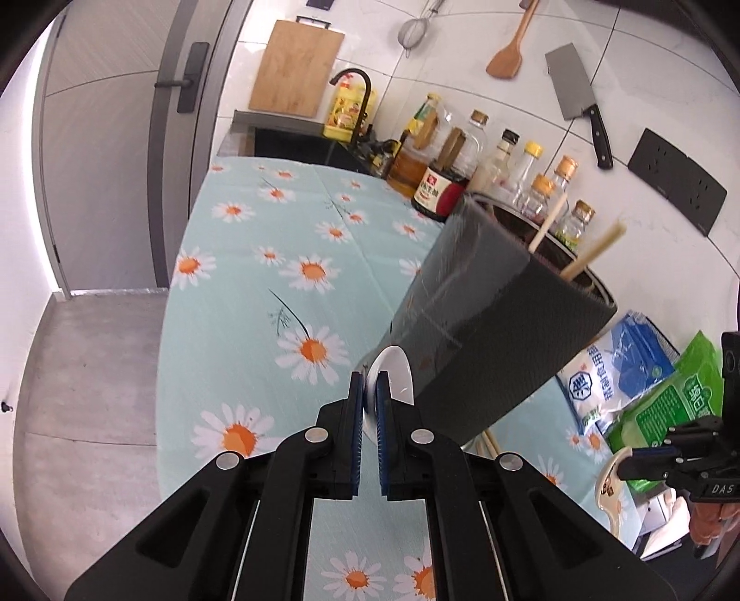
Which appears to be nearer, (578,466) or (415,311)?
(415,311)

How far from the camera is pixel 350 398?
0.324ft

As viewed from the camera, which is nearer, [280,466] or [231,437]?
[280,466]

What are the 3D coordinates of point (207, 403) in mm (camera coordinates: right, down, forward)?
(-111, 64, 163)

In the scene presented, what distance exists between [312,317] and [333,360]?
4.9cm

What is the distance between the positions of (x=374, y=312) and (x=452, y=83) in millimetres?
716

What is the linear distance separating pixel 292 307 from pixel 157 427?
159 millimetres

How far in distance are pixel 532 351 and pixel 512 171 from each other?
0.451 meters

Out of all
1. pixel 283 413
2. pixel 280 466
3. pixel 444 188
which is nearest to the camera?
pixel 280 466

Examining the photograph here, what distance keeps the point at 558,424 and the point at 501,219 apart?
0.254m

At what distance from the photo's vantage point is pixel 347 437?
0.082 meters

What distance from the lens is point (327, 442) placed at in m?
0.076

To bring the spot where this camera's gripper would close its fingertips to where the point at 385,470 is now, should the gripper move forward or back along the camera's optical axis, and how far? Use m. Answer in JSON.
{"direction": "back", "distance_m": 0.060}

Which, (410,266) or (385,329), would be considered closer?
(385,329)

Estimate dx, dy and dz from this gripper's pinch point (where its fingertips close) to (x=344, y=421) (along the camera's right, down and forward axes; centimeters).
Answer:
(-0.9, 0.2, -4.2)

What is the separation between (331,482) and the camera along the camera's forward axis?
0.217 ft

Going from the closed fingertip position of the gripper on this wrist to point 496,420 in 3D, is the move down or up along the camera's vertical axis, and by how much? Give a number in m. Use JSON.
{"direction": "down", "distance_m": 0.037}

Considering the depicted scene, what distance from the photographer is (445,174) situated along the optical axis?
511mm

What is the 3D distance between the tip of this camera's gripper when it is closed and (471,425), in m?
0.077

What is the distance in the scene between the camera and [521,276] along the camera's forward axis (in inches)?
3.91

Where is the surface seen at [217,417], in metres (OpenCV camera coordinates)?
(-0.102, 0.071, 0.159)

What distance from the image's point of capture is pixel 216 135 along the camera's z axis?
0.785m

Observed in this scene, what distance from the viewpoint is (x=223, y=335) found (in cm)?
20.6

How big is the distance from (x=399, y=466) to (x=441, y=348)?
0.076 meters

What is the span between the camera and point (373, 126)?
947 millimetres

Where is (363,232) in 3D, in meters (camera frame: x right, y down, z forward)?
(-0.012, -0.113, 0.412)

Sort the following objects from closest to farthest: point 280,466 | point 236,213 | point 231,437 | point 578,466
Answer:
1. point 280,466
2. point 231,437
3. point 578,466
4. point 236,213
